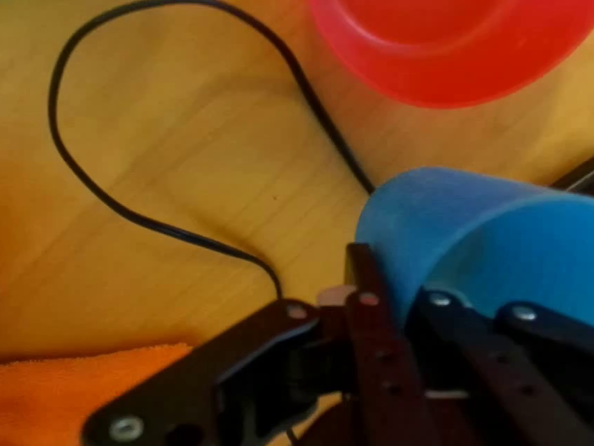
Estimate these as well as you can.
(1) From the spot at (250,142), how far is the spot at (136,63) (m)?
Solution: ~0.060 m
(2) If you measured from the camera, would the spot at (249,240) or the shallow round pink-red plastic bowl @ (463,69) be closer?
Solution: The shallow round pink-red plastic bowl @ (463,69)
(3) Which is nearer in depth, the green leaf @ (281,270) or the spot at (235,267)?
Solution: No green leaf in view
